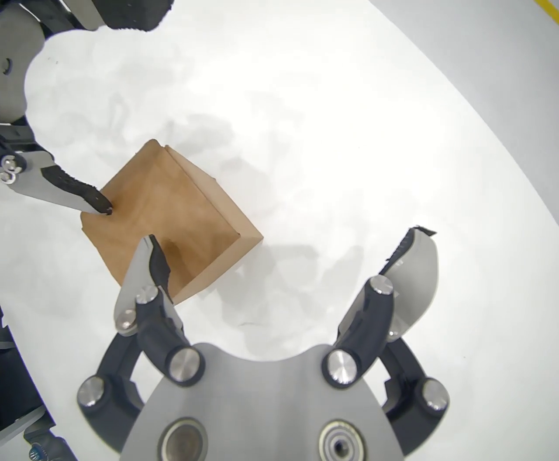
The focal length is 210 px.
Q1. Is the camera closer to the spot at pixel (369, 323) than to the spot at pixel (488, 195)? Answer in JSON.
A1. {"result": true}

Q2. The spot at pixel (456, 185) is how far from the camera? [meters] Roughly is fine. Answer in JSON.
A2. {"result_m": 0.18}

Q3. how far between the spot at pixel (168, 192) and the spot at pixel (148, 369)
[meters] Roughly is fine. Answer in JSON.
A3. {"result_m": 0.20}

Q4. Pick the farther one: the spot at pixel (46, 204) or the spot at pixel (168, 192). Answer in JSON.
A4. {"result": "spot at pixel (46, 204)"}

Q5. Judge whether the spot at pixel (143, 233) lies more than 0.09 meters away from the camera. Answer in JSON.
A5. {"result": true}

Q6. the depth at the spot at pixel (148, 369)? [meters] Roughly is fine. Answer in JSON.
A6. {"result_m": 0.22}

